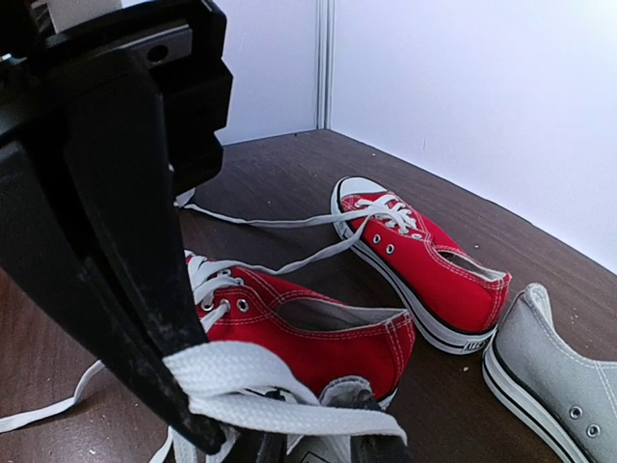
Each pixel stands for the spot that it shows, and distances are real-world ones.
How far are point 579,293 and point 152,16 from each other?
1.367 ft

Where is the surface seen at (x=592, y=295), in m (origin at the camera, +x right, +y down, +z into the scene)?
(0.315, 0.075, 0.270)

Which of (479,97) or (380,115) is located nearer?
(479,97)

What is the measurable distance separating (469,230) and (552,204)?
15.6 cm

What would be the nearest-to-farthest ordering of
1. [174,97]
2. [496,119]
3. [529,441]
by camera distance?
[174,97]
[529,441]
[496,119]

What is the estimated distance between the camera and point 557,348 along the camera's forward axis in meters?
0.152

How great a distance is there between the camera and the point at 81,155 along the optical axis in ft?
0.158

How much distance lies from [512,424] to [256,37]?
757mm

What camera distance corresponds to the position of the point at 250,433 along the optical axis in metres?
0.066

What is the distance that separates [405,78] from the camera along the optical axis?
0.562 meters

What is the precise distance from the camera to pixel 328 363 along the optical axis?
0.566ft

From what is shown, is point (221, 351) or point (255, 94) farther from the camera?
point (255, 94)

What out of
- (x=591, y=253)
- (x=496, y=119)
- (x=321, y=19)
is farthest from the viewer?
(x=321, y=19)

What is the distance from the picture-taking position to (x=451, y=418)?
17.9 centimetres

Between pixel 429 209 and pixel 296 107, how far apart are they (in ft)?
1.546

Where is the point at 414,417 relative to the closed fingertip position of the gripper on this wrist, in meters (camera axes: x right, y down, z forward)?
(0.064, 0.068, 0.091)

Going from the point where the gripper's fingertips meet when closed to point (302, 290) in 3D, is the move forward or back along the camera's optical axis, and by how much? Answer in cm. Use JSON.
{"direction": "forward", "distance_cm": 10.7}

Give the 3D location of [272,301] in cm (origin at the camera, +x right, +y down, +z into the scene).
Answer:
(-2.6, 4.5, 20.0)

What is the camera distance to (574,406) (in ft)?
0.426

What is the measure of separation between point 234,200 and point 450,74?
1.334 ft

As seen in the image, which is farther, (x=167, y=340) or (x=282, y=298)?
(x=282, y=298)

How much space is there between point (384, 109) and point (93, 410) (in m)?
0.662

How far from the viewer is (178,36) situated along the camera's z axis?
69 millimetres

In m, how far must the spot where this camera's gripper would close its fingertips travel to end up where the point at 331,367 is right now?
0.082

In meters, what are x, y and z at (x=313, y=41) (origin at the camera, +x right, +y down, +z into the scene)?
(0.001, -0.448, 0.699)

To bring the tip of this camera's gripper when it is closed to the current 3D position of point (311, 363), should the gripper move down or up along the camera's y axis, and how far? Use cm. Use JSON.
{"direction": "down", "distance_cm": 2.1}

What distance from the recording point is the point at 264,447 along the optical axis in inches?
2.58
